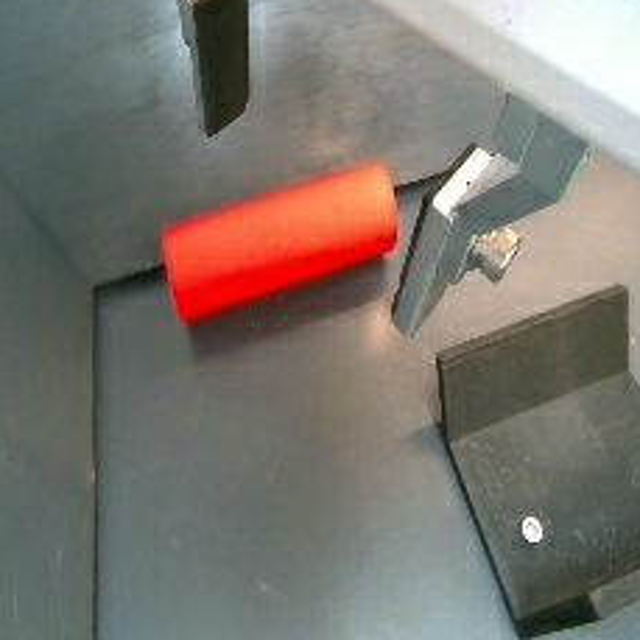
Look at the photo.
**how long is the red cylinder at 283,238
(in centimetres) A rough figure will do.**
Around 15 centimetres long.

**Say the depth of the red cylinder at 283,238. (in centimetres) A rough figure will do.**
28 centimetres.

